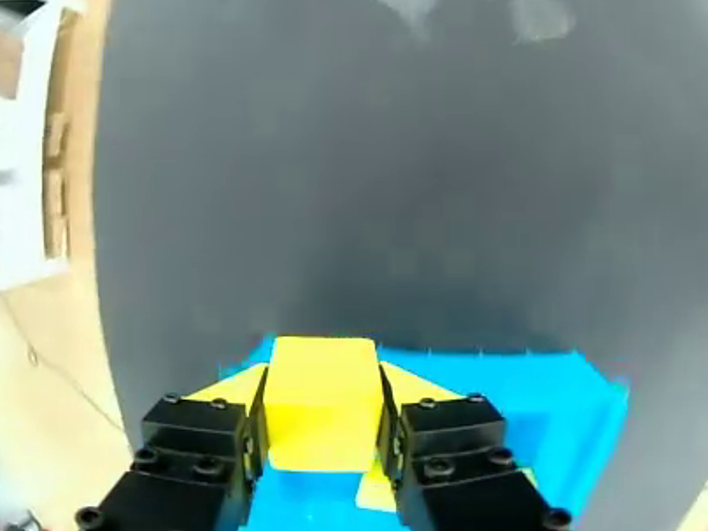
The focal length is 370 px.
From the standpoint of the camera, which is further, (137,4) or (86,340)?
(86,340)

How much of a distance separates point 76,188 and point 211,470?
1451 mm

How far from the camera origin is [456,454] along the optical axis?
0.07 m

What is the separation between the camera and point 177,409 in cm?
8.2

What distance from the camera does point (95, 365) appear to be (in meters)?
1.19

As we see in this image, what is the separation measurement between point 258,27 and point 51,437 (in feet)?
7.47

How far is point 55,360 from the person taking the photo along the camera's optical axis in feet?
4.02

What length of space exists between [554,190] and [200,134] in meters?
0.24

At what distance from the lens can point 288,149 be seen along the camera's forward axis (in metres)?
0.23

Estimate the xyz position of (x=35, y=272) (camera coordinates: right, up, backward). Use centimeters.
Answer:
(-116.5, -6.2, -99.0)

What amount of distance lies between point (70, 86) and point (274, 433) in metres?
1.58

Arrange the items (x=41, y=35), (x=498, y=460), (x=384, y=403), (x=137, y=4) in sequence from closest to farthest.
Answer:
(x=498, y=460) < (x=384, y=403) < (x=137, y=4) < (x=41, y=35)

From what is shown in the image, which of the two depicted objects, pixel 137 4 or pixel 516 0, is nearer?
pixel 516 0

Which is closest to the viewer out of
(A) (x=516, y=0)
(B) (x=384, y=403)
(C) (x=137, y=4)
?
(B) (x=384, y=403)

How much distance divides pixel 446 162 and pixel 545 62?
0.10 metres

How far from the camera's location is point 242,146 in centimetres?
22.8

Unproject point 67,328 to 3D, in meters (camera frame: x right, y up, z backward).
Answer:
(-1.173, -0.299, -1.180)

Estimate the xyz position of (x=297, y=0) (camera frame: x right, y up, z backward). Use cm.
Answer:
(-3.6, 18.1, -20.4)

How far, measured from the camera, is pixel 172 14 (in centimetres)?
21.5

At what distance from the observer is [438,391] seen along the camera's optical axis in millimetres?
99

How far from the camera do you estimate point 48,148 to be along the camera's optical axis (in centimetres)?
101.3

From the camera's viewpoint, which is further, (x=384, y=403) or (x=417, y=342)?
(x=417, y=342)

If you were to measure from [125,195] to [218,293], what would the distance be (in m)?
0.11
